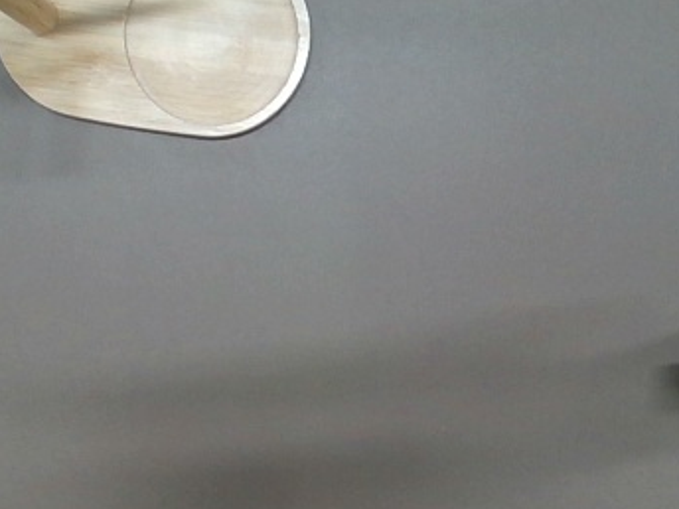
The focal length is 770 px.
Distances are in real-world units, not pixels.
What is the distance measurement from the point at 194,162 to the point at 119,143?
5.5cm

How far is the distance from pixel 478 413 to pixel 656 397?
0.13 meters

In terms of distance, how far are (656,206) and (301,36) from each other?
0.912 feet

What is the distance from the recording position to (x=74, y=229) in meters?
0.54

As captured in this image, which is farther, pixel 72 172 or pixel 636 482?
pixel 636 482

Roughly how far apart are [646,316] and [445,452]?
0.18 meters

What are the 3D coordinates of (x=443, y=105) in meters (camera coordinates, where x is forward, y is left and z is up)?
(0.550, -0.071, 0.103)

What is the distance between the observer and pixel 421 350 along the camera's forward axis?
0.56 m

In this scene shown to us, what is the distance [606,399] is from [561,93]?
225 mm

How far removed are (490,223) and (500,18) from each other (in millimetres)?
140

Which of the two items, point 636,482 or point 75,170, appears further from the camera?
point 636,482

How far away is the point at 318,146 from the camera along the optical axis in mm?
547

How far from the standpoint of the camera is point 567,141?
1.827 ft

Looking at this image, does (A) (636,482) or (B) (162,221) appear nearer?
(B) (162,221)

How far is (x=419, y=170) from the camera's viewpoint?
55.2cm

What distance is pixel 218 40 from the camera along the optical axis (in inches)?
20.85

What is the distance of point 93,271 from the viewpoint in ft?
1.78

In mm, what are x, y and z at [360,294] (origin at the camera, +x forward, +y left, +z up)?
(557, -14, -30)

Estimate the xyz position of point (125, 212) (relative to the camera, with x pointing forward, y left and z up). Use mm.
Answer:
(542, 153, 30)

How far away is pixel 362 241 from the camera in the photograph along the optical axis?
554 mm

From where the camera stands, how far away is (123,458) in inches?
21.87
